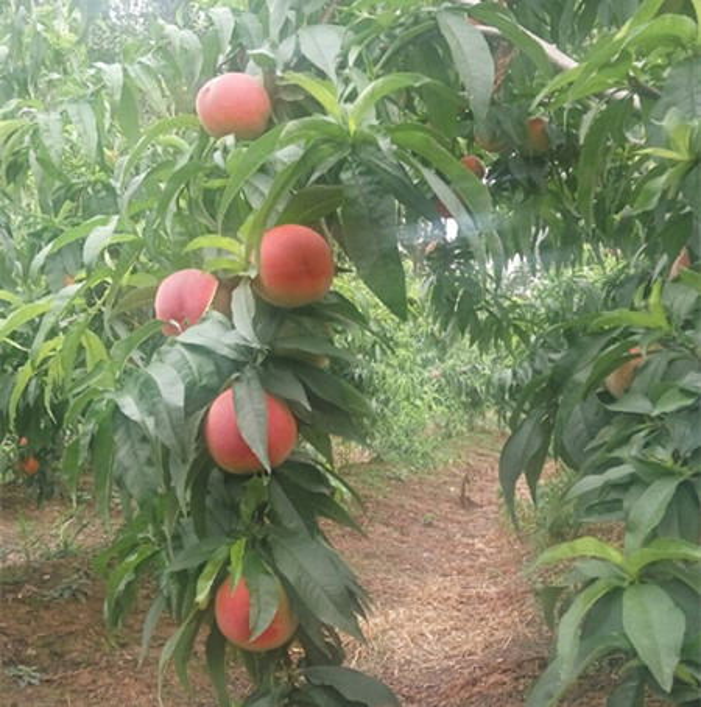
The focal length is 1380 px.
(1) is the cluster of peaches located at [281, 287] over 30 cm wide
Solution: Nope.
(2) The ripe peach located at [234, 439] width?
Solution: 7.3 cm.
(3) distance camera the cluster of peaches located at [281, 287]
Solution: 117.6 cm.
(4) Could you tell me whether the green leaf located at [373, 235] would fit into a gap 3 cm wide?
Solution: Nope.
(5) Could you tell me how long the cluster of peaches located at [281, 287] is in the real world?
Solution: 49.8 cm.
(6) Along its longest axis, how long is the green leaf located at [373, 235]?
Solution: 13.2 cm.
